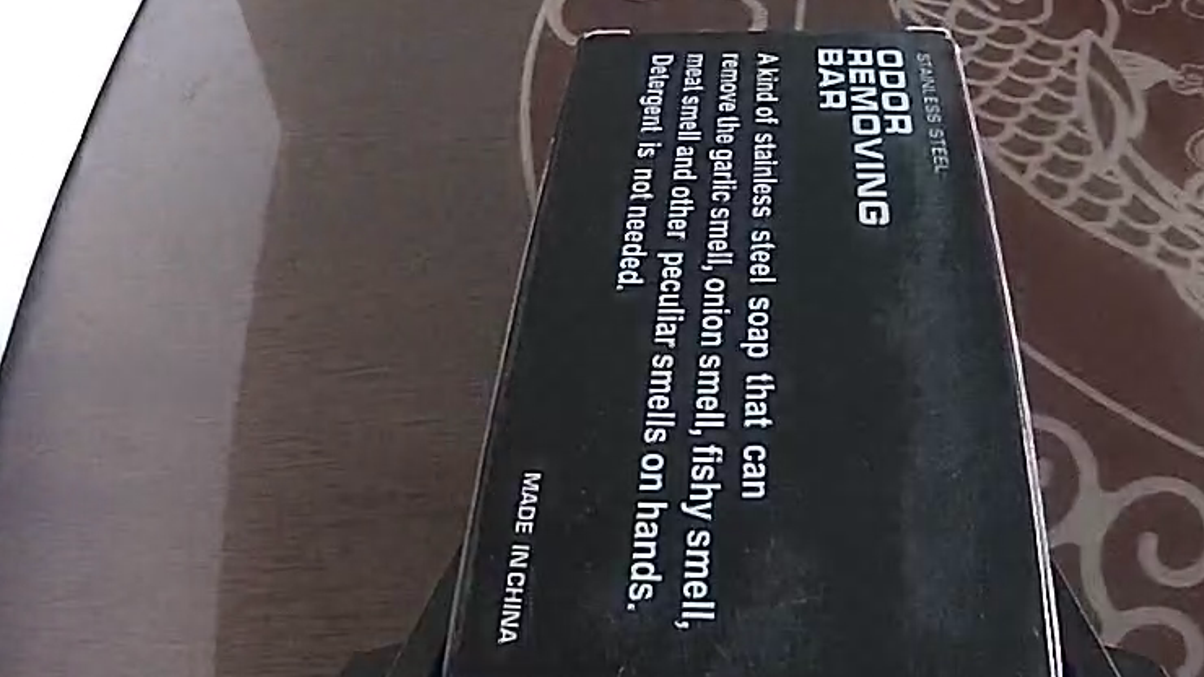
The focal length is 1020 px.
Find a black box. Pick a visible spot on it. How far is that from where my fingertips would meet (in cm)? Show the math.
Where the fingertips would meet: at (741, 574), depth ≈ 13.1 cm
Black box: at (754, 519), depth ≈ 9.7 cm
Ahead = object depth - fingertip depth = 9.7 - 13.1 = -3.4 cm
Right of the fingertips ≈ 0.1 cm
Down from the fingertips ≈ -1.5 cm
Straight-line distance = √(ahead² + right² + down²) = √((-3.4)² + 0.1² + (-1.5)²) = 3.7 cm
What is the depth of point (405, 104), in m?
0.201
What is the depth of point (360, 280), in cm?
17.1
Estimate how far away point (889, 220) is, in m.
0.119
